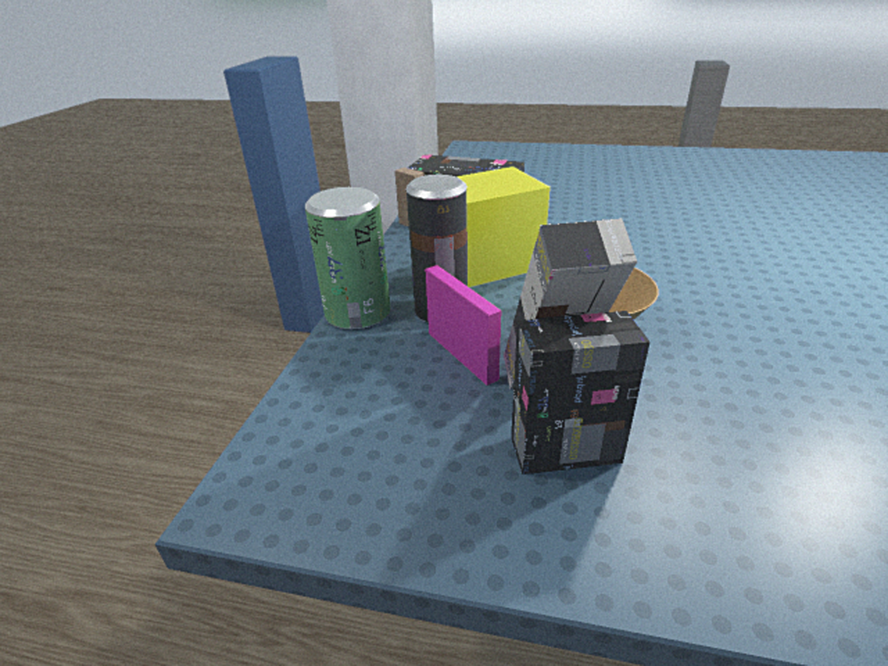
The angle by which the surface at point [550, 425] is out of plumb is 0°.
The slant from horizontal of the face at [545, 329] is 0°.
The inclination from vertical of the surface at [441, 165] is 89°.
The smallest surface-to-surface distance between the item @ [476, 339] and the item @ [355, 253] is 50 millimetres.
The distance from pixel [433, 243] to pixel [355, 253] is 69 millimetres.
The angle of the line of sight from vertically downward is 56°.
